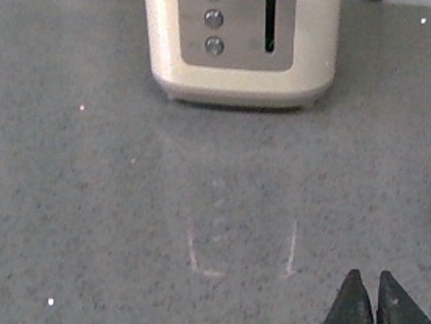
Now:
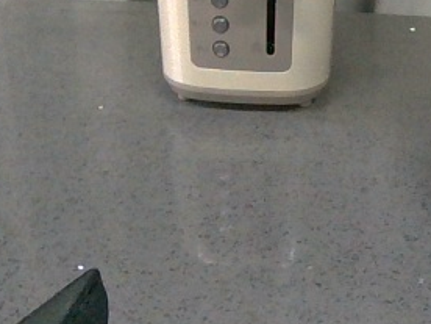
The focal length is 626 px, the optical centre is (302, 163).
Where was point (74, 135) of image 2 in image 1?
[51, 140]
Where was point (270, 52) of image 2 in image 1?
[270, 50]
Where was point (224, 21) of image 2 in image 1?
[218, 14]
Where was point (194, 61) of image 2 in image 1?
[185, 59]
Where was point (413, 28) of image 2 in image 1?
[424, 20]
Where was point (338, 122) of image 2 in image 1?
[343, 127]
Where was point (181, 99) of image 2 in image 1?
[171, 99]
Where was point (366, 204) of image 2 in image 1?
[375, 225]
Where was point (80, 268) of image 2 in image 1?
[50, 302]
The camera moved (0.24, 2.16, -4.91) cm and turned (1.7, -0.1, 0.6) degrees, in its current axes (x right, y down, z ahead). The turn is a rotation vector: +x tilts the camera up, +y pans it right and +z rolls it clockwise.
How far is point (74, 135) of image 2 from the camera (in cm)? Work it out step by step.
In image 1: (51, 140)
Lens distortion: small
Without the rotation = (51, 140) rotated by (-1.7, 0.1, -0.6) degrees = (52, 161)
Shift in y = 161 - 135 = 26 px
Pixels from centre = 161 - 163 = -2 px
Depth = (focal length * move down - pixels from centre * move ahead) / shift = (626 * 2.16 - (-2) * (-4.91)) / 26 = (1352.16 - 9.82) / 26 = 1342.34 / 26 = 51.6 cm
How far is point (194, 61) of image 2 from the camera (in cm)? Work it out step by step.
In image 1: (185, 59)
Lens distortion: small
Without the rotation = (185, 59) rotated by (-1.7, 0.1, -0.6) degrees = (186, 79)
Shift in y = 79 - 61 = 18 px
Pixels from centre = 79 - 163 = -84 px
Depth = (focal length * move down - pixels from centre * move ahead) / shift = (626 * 2.16 - (-84) * (-4.91)) / 18 = (1352.16 - 412.44) / 18 = 939.72 / 18 = 52.2 cm
